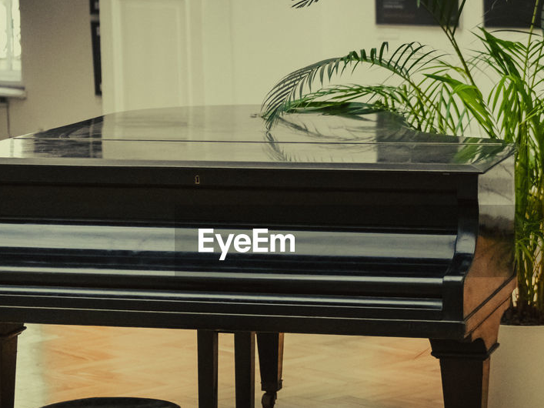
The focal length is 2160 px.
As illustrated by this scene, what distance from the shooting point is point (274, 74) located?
1334 centimetres

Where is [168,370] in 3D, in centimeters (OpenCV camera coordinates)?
(-36, 58, 754)

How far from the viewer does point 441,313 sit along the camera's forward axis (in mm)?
4330

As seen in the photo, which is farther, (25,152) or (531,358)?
(531,358)

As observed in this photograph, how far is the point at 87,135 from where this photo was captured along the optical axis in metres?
5.47

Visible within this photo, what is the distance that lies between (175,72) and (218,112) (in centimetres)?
599

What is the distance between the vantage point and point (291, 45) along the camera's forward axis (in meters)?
13.4

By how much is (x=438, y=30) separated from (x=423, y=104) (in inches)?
293

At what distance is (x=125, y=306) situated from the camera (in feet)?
15.2

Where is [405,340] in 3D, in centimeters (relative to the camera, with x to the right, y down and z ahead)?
(51, 52, 826)

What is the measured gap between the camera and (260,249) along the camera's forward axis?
457 centimetres

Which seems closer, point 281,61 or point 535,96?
point 535,96

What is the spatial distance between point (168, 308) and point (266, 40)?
8690 millimetres

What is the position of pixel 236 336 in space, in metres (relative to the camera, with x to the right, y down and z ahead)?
(-0.08, 0.31, 5.08)

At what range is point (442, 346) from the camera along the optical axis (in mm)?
4709

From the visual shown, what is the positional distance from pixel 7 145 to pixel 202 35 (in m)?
7.18

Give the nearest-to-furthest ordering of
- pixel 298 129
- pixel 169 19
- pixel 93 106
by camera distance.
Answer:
pixel 298 129 → pixel 169 19 → pixel 93 106

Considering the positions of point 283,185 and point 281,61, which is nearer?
point 283,185

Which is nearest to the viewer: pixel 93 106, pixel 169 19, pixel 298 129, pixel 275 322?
pixel 275 322

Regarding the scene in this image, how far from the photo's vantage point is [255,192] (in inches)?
182

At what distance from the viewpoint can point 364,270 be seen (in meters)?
4.49

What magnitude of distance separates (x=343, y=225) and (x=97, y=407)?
664 millimetres

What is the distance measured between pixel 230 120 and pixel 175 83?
6.43 metres
